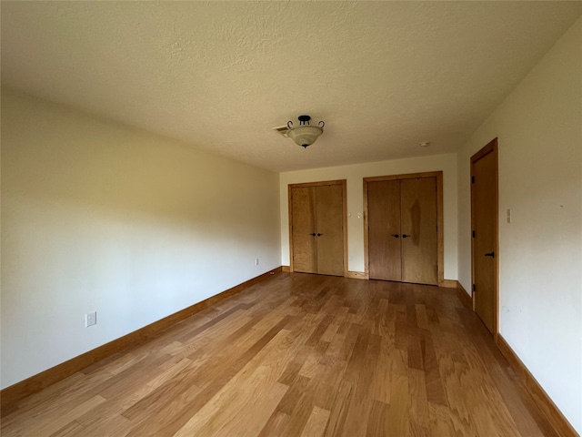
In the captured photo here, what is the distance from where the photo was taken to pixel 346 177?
4586 mm

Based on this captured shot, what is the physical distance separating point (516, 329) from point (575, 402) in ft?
2.25

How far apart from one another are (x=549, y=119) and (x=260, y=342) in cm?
285

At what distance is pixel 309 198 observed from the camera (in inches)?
197

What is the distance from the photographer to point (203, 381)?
5.88ft

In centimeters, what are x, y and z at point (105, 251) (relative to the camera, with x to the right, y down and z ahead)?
(-179, 32, 218)

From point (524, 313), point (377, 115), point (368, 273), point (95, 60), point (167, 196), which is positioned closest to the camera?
point (95, 60)

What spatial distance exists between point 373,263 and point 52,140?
4.66 meters

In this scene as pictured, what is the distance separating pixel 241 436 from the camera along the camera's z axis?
133 cm

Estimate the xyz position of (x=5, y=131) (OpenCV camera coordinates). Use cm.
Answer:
(-205, -62, 161)

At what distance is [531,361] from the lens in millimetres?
1616

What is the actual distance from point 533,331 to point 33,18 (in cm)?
347

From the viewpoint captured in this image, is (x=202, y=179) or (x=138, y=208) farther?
(x=202, y=179)

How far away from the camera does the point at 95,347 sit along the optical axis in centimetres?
207

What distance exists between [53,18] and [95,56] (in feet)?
0.84

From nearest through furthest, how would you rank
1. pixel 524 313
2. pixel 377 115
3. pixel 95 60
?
1. pixel 95 60
2. pixel 524 313
3. pixel 377 115

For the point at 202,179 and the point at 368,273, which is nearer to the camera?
the point at 202,179

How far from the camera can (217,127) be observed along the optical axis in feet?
8.01

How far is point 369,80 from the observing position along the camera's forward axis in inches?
64.7

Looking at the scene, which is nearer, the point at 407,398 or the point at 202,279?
the point at 407,398

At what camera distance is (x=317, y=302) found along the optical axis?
131 inches

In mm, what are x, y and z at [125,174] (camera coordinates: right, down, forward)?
(-1728, -462, 2359)

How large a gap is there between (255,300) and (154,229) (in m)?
1.77
